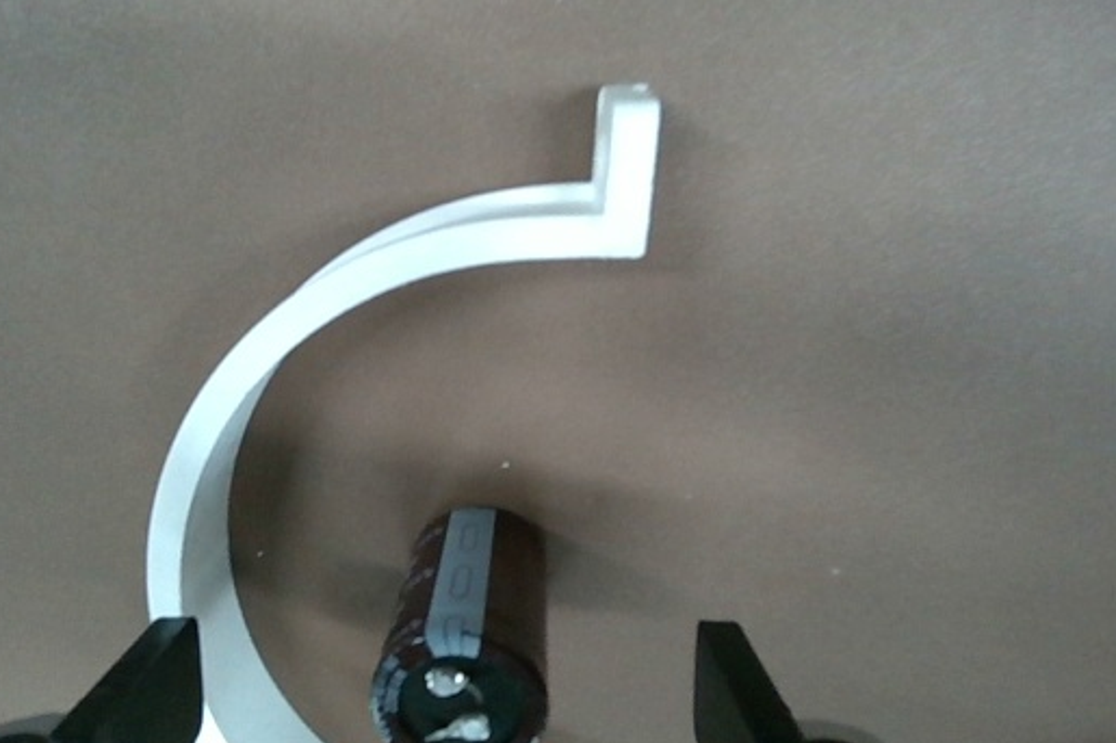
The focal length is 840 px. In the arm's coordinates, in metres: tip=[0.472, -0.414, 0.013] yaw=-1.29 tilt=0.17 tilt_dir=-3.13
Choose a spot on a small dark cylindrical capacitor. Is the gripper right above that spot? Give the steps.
Small dark cylindrical capacitor: pixel (458, 700)
Where the gripper would land: (448, 669)
Error right in the picture: about 0.004 m
Error up in the picture: about 0.011 m (measured in the arm's xy plane; from this camera angle, the point appears below the landing spot)
Picture right, in the arm's axes = (cos(yaw), sin(yaw)) = (cos(-1.29), sin(-1.29)) = (0.277, -0.961)
Picture up, in the arm's axes = (-sin(yaw), cos(yaw)) = (0.961, 0.277)
Move = error right * picture right + error up * picture up = 0.004 * (0.277, -0.961) + 0.011 * (0.961, 0.277) = (0.012, -0.001) m
Target = tip + move = (0.472, -0.414) + (0.012, -0.001) = (0.484, -0.415) m
Length of the move = sqrt(0.012^2 + (-0.001)^2) = 0.012 m
Lined up (within 0.02 m)? 0.012 < 0.02, so yes
